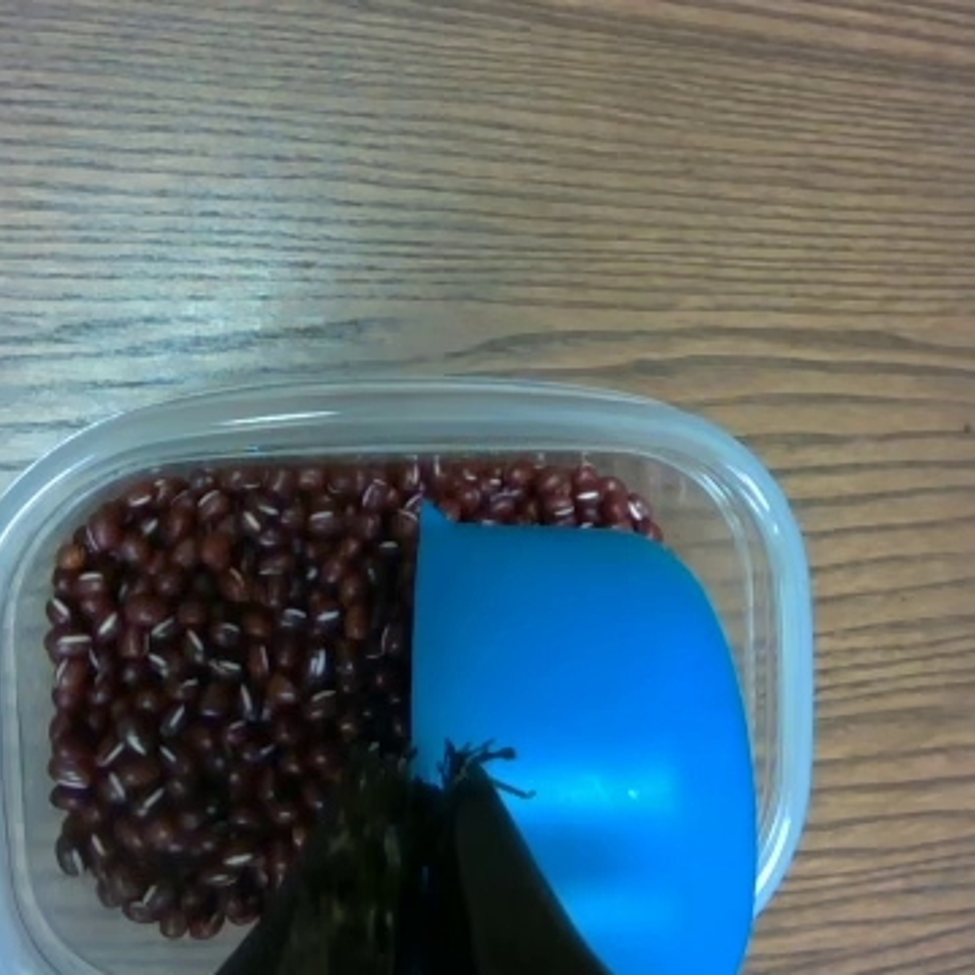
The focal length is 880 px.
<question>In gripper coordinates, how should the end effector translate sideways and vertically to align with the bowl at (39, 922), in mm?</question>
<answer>left: 66 / down: 56</answer>
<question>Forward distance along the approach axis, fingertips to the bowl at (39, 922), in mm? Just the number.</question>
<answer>29</answer>
